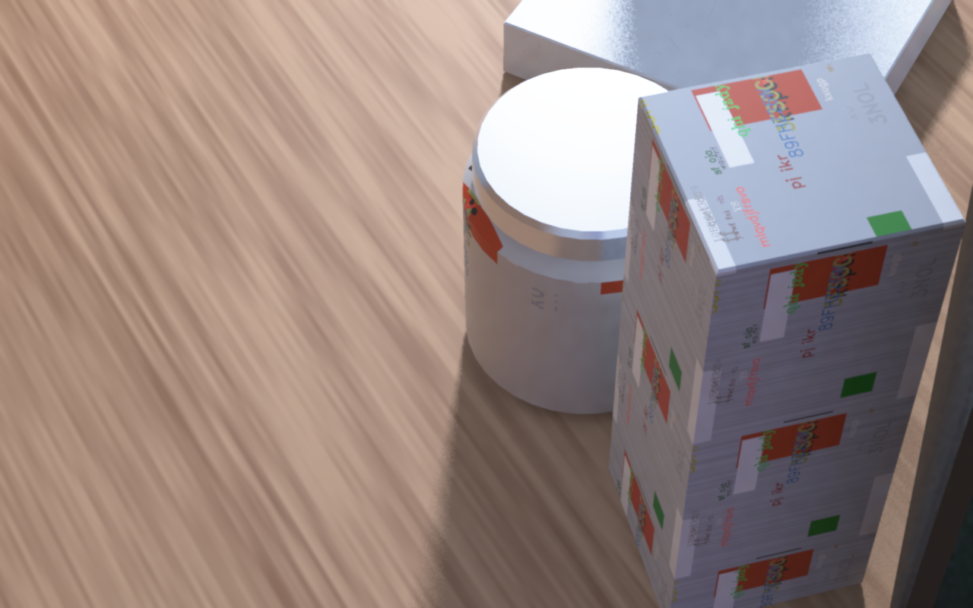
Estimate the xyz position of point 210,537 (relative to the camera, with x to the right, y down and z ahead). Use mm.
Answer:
(-98, 83, 666)

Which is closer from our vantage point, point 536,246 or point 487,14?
point 536,246

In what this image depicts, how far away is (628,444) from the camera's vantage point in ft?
2.109

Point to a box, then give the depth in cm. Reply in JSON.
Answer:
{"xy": [772, 328], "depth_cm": 52.1}

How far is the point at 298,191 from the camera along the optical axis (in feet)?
2.534

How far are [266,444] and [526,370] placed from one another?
10.0 cm

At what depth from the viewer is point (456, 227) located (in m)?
0.759

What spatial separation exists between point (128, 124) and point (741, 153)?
35.7cm

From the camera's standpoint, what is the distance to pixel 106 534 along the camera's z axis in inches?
26.27

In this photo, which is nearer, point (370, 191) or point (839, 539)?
point (839, 539)

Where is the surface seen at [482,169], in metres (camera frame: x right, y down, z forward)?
(-0.001, -0.046, 0.640)

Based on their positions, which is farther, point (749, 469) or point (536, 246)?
point (536, 246)

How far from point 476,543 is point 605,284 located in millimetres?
106

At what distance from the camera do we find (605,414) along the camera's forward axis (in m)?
0.699

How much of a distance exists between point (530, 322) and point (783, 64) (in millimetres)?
192

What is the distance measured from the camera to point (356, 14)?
0.841 meters

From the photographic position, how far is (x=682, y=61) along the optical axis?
2.551 ft

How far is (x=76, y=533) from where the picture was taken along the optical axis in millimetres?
668
